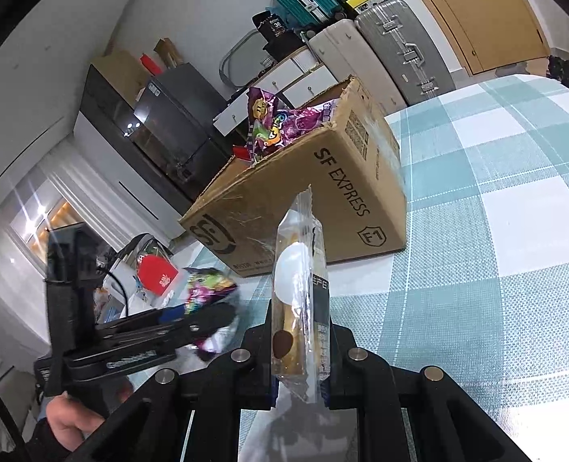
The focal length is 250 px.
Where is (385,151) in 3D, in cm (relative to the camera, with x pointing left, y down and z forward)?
(-8.5, -6.9, 19.2)

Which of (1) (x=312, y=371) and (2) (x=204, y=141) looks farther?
(2) (x=204, y=141)

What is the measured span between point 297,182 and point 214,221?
0.10m

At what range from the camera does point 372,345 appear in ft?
0.42

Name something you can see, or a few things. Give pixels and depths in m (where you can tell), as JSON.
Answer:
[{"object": "red packet", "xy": [156, 276], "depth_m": 0.833}, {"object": "clear-wrapped biscuit pack", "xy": [301, 290]}, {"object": "purple bag", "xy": [207, 290], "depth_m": 0.195}]

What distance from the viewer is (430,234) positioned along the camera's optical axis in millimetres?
157

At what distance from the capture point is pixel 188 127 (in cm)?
195.7

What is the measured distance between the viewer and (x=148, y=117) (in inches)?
77.43

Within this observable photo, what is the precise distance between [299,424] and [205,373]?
9.6 cm

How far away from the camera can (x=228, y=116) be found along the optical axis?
1745 millimetres

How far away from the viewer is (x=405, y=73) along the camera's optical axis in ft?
3.72

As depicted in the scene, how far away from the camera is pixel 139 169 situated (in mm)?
2659

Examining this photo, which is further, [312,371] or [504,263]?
[504,263]

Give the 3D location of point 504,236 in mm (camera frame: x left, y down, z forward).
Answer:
(-137, 1, 110)

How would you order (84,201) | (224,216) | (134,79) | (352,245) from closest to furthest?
1. (352,245)
2. (224,216)
3. (134,79)
4. (84,201)

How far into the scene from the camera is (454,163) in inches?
7.34

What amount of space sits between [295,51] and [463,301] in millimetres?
1697

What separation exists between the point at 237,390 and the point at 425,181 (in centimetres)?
21.9
